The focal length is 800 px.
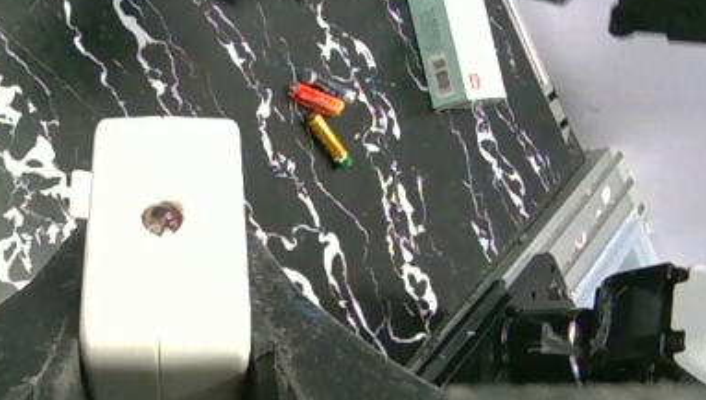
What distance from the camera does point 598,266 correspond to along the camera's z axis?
0.79 m

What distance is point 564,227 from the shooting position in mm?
760

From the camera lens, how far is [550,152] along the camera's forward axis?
0.77 metres

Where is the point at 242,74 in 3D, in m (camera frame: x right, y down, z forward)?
(-0.069, -0.078, 0.489)

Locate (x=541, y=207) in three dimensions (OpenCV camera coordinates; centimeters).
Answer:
(15.6, 0.5, 73.6)

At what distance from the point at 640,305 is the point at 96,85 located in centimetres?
37.1

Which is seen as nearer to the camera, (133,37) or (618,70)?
(133,37)

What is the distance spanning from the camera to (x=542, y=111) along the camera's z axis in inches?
30.22

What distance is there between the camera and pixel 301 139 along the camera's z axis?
0.52 metres

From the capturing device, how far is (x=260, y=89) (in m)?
0.50

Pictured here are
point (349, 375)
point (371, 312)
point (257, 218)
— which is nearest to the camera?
point (349, 375)

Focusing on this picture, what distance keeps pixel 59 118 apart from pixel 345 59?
0.24 meters

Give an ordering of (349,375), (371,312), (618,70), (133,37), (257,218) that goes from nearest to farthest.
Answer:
(349,375) < (133,37) < (257,218) < (371,312) < (618,70)

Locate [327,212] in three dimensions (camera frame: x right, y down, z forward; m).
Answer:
(-0.019, 0.008, 0.529)

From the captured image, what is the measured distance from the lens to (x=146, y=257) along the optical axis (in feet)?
0.30

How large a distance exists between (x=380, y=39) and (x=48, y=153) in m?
0.30

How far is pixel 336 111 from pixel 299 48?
4.9cm

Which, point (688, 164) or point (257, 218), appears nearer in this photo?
point (257, 218)

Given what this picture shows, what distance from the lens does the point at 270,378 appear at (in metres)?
0.09

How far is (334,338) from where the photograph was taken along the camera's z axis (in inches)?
3.71

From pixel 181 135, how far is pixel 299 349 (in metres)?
0.03

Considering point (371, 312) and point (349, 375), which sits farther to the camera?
point (371, 312)

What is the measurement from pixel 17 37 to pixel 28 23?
0.01 metres
